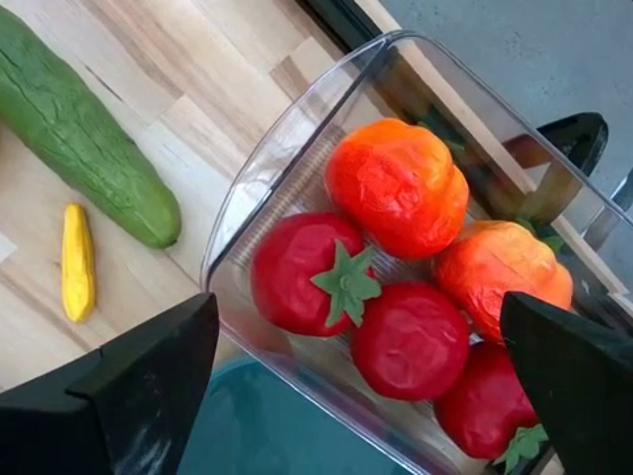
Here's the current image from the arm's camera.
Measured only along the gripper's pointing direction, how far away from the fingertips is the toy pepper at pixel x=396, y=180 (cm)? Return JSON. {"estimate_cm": 11.2}
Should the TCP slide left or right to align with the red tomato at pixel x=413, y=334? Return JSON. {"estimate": "right"}
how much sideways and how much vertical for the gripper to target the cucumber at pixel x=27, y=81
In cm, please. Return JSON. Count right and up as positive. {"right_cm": -15.7, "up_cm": 5.5}
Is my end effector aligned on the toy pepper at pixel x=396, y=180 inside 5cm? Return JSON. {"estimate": true}
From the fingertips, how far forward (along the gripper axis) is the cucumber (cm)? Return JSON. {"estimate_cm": 13.1}
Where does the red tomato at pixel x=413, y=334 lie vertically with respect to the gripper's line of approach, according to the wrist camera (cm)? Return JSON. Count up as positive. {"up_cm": -7.1}
